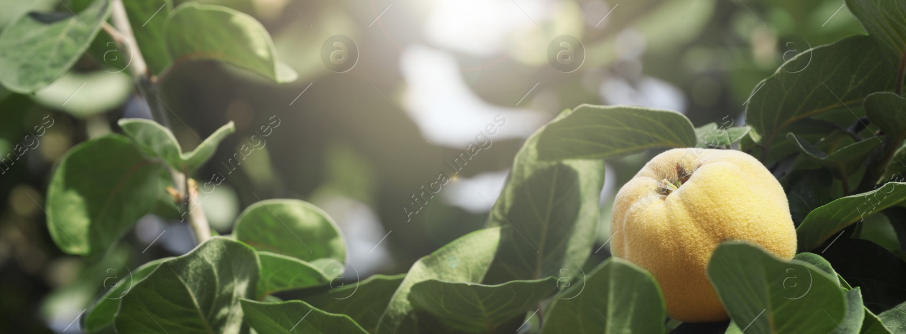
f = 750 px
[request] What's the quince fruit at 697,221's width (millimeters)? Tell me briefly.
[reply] Measured across, the quince fruit at 697,221 comes to 71 millimeters.
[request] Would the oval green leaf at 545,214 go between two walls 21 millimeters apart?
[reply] nope
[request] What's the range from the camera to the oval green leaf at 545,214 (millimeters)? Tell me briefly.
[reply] The camera sees the oval green leaf at 545,214 at a depth of 380 millimeters.
